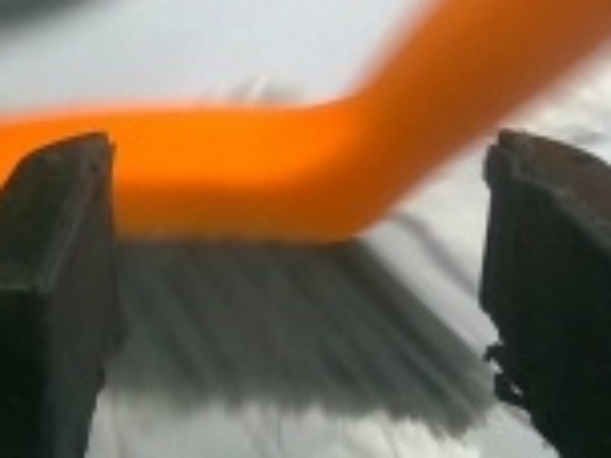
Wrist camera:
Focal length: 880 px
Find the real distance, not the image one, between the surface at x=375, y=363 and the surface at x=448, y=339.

About 2.2 cm apart.

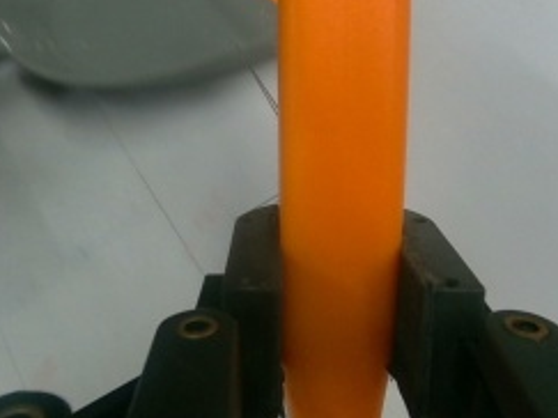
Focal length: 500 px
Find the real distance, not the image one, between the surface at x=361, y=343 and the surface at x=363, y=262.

About 1.5 cm apart.

